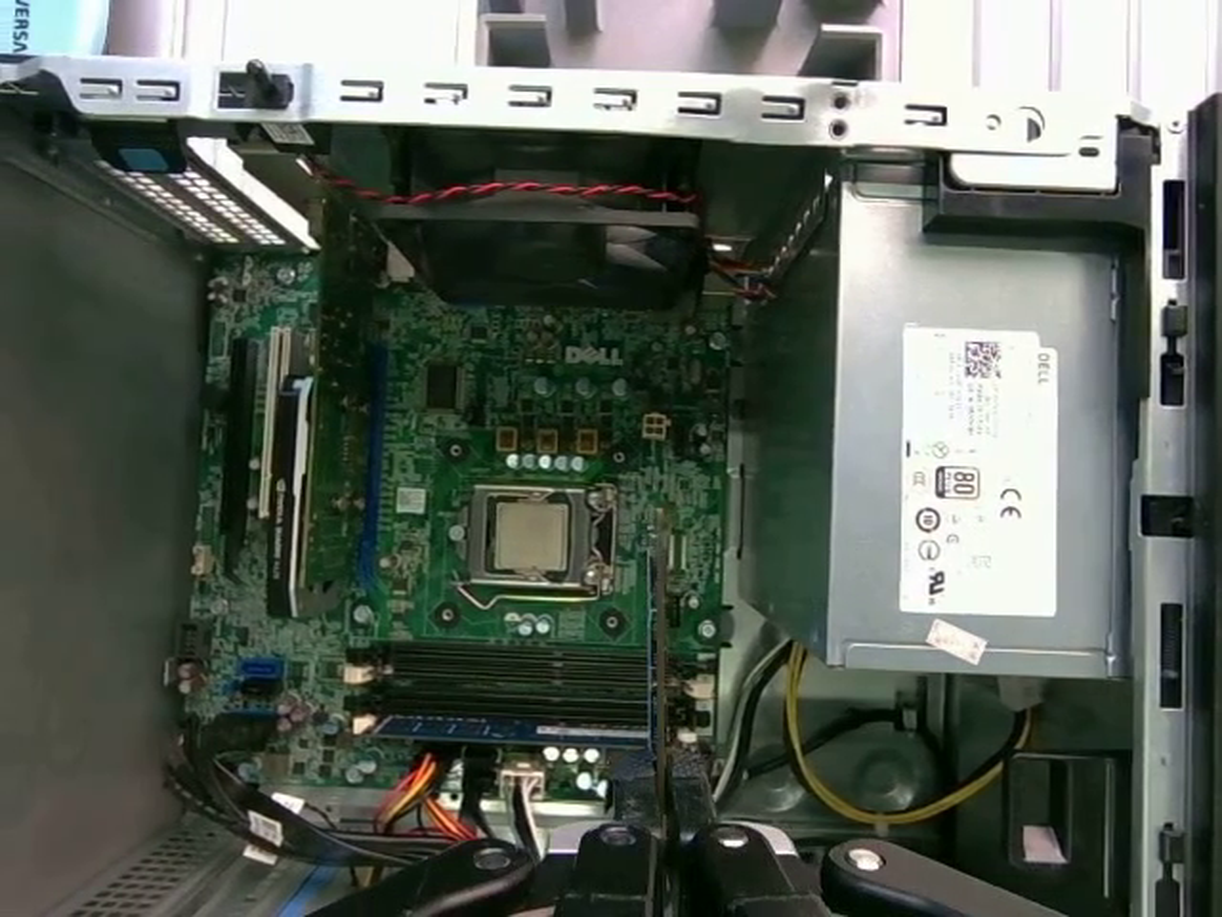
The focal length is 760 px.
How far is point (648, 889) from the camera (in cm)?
9.4
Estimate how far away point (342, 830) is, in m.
0.281
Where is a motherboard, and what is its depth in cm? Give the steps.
Position in the image: (461, 526)
Edges: (200, 481), (724, 537)
Size in the image = √((724 − 200)² + (537 − 481)²) = 527 px
Actual size ≈ 24.3 cm
Depth = focal length × actual size ÷ size in the image = 760 × 24.3 ÷ 527 = 35.0 cm
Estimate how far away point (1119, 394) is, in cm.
20.5
